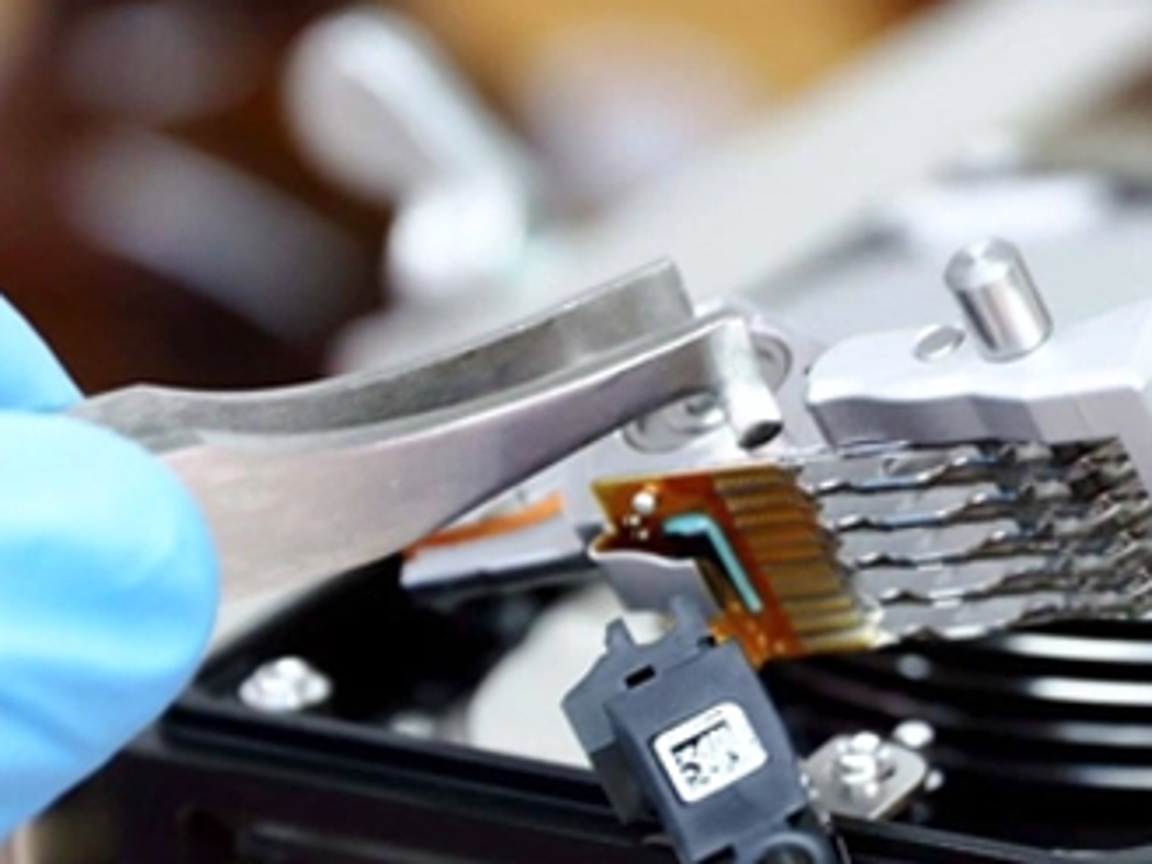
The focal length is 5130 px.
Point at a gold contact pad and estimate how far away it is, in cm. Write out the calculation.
Location: (747, 554)
Opposite edges: (600, 480), (884, 641)
Size in the image = sqrt((884 - 600)**2 + (641 - 480)**2) = 326 px
Physical size ~ 2.4 cm
Distance = focal length * physical size / size in the image = 5130 * 2.4 / 326 = 37.8 cm
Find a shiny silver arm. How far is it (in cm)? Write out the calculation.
Location: (432, 425)
Opposite edges: (194, 487), (754, 348)
Size in the image = sqrt((754 - 194)**2 + (487 - 348)**2) = 577 px
Physical size ~ 4.1 cm
Distance = focal length * physical size / size in the image = 5130 * 4.1 / 577 = 36.5 cm
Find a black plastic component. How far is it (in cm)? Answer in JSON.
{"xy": [716, 785], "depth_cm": 35.6}
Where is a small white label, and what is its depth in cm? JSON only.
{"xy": [709, 753], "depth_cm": 35.7}
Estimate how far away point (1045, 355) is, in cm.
35.6
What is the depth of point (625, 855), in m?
0.374
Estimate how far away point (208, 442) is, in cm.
35.1
